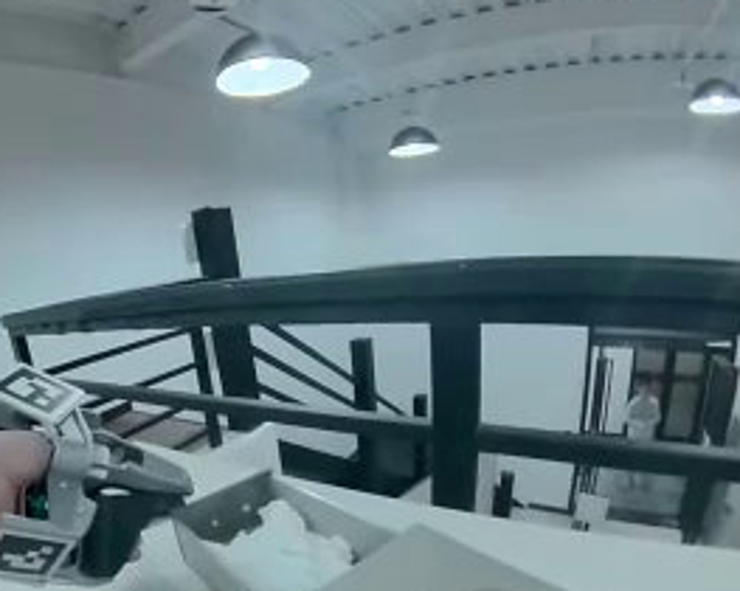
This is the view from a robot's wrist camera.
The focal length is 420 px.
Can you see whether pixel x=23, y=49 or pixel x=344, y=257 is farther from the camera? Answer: pixel x=344, y=257
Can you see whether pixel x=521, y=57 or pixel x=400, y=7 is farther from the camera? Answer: pixel x=521, y=57
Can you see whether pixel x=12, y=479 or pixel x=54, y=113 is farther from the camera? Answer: pixel x=54, y=113
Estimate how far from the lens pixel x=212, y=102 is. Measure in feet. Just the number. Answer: 13.0
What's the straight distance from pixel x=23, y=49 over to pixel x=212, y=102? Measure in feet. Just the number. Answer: 6.2
